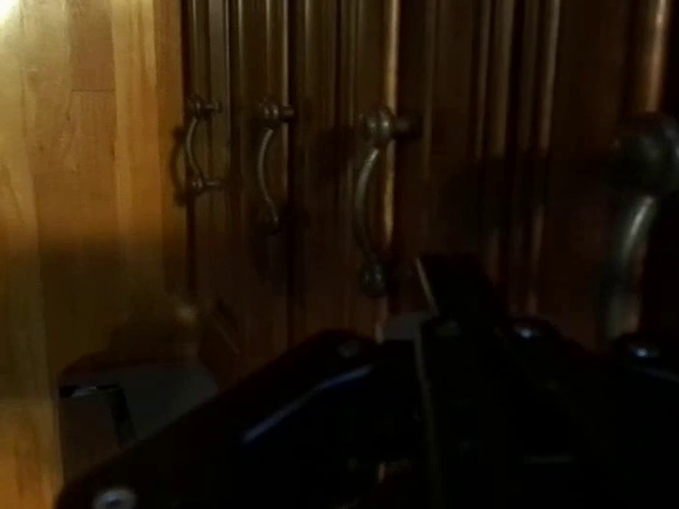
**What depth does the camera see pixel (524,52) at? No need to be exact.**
257 mm

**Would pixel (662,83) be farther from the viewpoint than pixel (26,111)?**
Nope

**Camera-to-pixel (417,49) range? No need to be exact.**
328 mm

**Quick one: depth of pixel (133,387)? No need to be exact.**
857 mm

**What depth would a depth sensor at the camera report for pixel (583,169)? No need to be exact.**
235 mm

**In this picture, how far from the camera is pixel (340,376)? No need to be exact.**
114 mm

